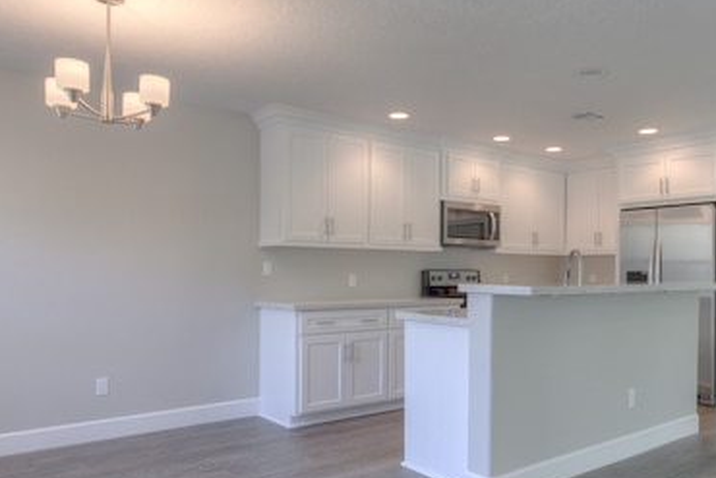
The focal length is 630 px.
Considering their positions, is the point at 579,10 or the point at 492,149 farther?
the point at 492,149

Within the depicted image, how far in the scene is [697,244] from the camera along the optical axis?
16.6 feet

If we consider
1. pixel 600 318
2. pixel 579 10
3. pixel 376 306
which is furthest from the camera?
pixel 376 306

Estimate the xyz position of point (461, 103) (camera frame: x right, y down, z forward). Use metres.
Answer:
(0.76, -0.96, 4.54)

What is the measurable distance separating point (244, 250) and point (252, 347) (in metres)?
0.76

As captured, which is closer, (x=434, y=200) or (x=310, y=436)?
(x=310, y=436)

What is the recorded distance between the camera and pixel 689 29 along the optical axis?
119 inches

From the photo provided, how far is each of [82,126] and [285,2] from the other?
6.90 feet

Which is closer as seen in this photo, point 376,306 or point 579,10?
point 579,10

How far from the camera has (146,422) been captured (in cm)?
457

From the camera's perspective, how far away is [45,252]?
4.33m

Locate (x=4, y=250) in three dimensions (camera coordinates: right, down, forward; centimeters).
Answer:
(-213, 9, 421)

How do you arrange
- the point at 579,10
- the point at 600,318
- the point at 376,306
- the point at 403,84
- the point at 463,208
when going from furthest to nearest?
the point at 463,208 → the point at 376,306 → the point at 403,84 → the point at 600,318 → the point at 579,10

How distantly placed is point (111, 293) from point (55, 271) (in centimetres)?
36

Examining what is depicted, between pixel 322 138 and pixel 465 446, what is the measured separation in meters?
2.79

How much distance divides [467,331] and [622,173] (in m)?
3.38

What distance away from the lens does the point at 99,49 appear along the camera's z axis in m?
3.85

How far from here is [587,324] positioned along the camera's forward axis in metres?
3.39

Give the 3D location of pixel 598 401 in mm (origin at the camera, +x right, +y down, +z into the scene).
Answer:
(1404, 946, 3430)

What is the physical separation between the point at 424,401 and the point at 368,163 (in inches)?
94.5

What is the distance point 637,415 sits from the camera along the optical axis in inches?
144

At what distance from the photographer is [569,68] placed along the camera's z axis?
145 inches

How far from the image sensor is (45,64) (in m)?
4.16
